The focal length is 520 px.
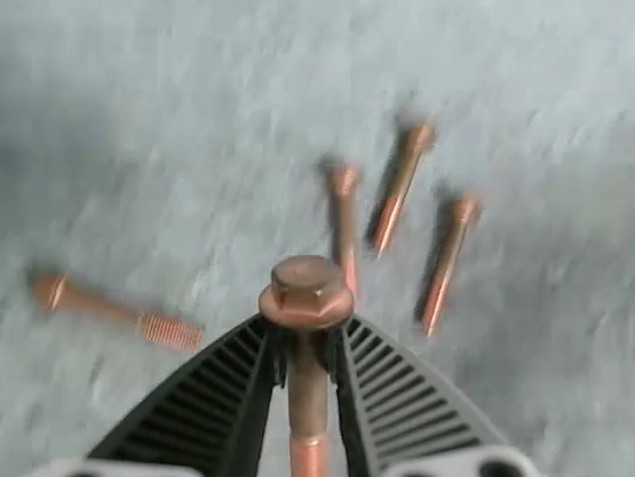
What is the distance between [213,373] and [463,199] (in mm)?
216

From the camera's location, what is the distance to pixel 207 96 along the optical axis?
0.898 feet

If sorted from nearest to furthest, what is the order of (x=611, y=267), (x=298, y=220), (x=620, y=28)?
1. (x=298, y=220)
2. (x=611, y=267)
3. (x=620, y=28)

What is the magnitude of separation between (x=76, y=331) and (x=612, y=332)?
28.2 cm

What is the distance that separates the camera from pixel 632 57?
0.34m

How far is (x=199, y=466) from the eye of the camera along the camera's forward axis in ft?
0.27

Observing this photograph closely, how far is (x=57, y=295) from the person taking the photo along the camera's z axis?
0.23 metres

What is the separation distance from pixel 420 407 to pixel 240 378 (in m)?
0.04

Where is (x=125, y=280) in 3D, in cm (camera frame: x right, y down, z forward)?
(-9.0, 2.0, 24.5)

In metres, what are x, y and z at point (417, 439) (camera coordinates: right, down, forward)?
(0.016, 0.033, 0.084)

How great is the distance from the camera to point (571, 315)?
289 mm

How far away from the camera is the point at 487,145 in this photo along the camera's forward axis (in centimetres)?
30.3

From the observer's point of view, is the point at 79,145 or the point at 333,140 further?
the point at 333,140

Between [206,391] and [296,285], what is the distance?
32 millimetres

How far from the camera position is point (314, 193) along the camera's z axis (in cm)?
27.4

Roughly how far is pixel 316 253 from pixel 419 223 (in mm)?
61

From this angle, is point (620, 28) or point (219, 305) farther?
point (620, 28)

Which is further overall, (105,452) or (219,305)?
(219,305)

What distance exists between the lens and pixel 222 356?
0.11 m

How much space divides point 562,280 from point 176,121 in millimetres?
230

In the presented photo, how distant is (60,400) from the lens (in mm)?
227

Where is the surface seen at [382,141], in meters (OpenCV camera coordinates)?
(0.037, -0.055, 0.290)

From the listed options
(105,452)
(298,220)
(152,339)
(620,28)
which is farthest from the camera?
(620,28)
